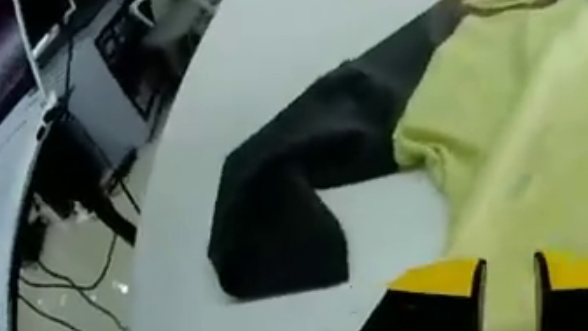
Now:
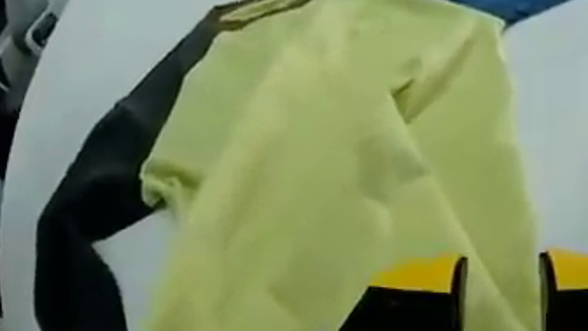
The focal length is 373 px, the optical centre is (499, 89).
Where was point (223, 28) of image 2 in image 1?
[468, 12]
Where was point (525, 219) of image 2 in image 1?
out of view
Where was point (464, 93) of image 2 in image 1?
out of view
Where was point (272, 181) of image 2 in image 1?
[552, 161]
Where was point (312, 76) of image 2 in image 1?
[576, 74]
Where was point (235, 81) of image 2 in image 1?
[494, 65]
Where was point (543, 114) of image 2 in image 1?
out of view
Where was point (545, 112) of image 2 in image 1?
out of view
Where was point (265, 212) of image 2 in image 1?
[547, 187]
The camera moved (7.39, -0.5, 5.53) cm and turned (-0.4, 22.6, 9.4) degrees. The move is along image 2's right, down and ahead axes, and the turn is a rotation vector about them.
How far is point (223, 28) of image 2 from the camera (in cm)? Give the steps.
Match in image 1: (468, 12)
Lens distortion: too large to triangulate
Depth by eye: about 27.8 cm
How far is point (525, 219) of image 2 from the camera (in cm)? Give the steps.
Match in image 1: out of view, so can't triangulate
Depth by eye: about 18.0 cm
